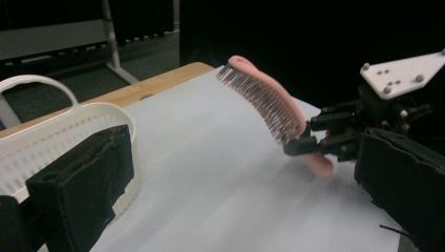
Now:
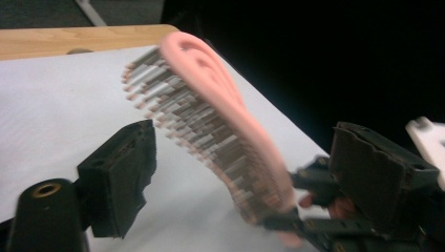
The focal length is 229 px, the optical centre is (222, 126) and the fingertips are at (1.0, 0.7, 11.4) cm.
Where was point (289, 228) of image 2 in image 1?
[313, 148]
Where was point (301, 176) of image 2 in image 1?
[314, 121]
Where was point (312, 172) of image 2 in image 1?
[320, 117]
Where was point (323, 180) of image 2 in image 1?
[329, 119]
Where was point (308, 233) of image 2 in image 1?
[325, 147]
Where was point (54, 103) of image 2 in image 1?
[147, 129]
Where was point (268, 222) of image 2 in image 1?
[302, 148]
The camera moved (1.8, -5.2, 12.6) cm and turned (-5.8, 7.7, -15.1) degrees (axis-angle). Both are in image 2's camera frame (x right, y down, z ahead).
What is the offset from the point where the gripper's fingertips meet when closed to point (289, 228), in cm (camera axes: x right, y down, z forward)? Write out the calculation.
Match in image 1: (313, 148)
Lens distortion: small
Without the rotation = (313, 148) rotated by (5.8, -7.7, 15.1) degrees = (273, 142)
Shift in y = 142 - 228 = -86 px
Pixels from centre = 142 - 126 = 16 px
Depth = (focal length × move down - pixels from centre × move ahead) / shift = (229 × (-5.2) - 16 × 12.6) / (-86) = (-1190.8 - 201.6) / (-86) = -1392.4 / (-86) = 16.2 cm
Right of the camera = (x - centre x) × depth / focal length = (289 - 222) × 16.2 / 229 = 4.7 cm
Down from the camera = (y - centre y) × depth / focal length = (228 - 126) × 16.2 / 229 = 7.2 cm
Offset = (right, down, depth) - fingertips = (4.7, 7.2, 16.2) - (1.0, 0.7, 11.4) = (3.7, 6.5, 4.8) cm
Would closing now pinch that exact spot? no
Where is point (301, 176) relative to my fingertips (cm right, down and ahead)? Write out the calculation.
Match in image 1: (314, 121)
Lens distortion: small
Without the rotation = (314, 121) rotated by (5.8, -7.7, 15.1) degrees = (282, 118)
Shift in y = 118 - 176 = -58 px
Pixels from centre = 118 - 126 = -8 px
Depth = (focal length × move down - pixels from centre × move ahead) / shift = (229 × (-5.2) - (-8) × 12.6) / (-58) = (-1190.8 - (-100.8)) / (-58) = -1090 / (-58) = 18.8 cm
Right of the camera = (x - centre x) × depth / focal length = (301 - 222) × 18.8 / 229 = 6.5 cm
Down from the camera = (y - centre y) × depth / focal length = (176 - 126) × 18.8 / 229 = 4.1 cm
Offset = (right, down, depth) - fingertips = (6.5, 4.1, 18.8) - (1.0, 0.7, 11.4) = (5.5, 3.4, 7.4) cm
Would closing now pinch that exact spot? no
